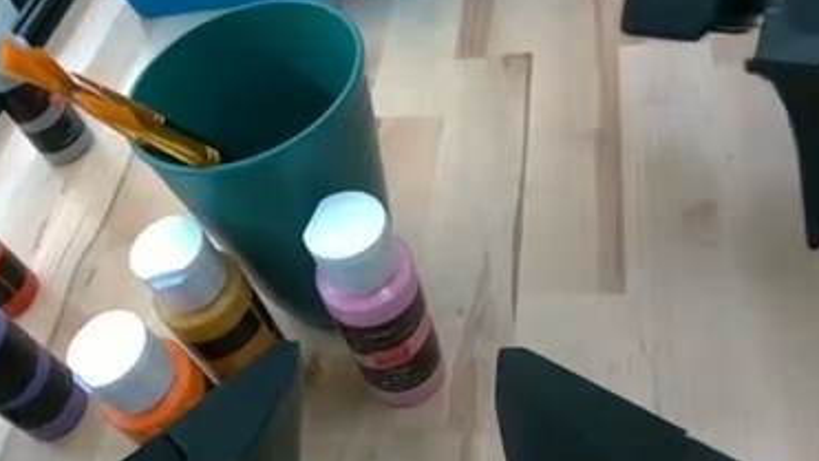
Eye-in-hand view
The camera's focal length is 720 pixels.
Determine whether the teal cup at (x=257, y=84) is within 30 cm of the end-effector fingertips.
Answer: yes
